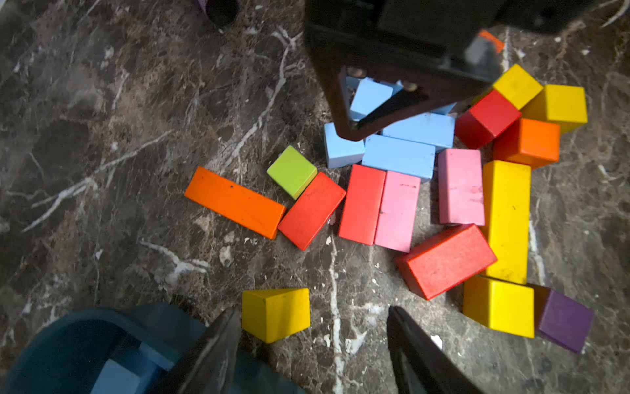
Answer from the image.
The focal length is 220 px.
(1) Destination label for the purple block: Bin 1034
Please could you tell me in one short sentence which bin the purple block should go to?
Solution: The purple block should go to Bin 1034.
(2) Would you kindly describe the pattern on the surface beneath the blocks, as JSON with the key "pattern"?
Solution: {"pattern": "marbled, with pale veins"}
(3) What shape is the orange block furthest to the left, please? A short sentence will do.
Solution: It is a long rectangular block.
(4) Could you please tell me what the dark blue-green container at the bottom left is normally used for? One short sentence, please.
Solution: It is normally used for holding or storing things.
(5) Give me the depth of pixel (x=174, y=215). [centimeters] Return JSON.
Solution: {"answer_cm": 21.0}
